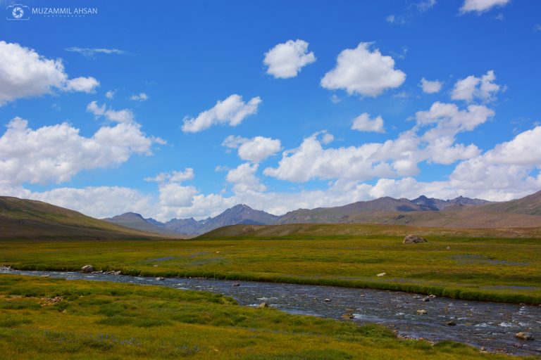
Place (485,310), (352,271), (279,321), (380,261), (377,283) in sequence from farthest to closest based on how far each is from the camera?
(380,261) → (352,271) → (377,283) → (485,310) → (279,321)

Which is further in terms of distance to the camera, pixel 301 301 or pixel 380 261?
pixel 380 261

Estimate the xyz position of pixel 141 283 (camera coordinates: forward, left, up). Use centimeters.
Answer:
(5847, 1916, -1530)

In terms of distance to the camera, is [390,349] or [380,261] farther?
[380,261]

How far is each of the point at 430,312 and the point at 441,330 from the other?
22.9ft

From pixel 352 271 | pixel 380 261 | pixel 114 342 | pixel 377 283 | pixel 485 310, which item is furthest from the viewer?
pixel 380 261

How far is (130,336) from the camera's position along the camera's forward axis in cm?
2255

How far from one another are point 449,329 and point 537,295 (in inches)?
733

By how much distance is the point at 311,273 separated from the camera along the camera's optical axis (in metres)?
64.1

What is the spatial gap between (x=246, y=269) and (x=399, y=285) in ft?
96.4

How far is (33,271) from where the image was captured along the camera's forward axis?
77250 millimetres

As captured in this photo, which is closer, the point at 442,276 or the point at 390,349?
the point at 390,349

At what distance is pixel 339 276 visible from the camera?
59562mm

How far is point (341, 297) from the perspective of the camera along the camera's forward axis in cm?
4412

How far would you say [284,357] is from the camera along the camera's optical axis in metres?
18.8

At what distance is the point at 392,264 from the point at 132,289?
159 feet

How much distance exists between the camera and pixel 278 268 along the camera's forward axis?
70.6 meters

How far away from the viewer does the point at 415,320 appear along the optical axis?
106ft

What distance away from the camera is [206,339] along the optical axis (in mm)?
22516

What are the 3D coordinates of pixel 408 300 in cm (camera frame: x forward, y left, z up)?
(4206, -1476, -1288)

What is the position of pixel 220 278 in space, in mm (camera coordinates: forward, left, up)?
(64375, 8221, -16039)

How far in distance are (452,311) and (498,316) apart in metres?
3.65

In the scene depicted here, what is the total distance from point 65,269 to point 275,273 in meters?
44.9
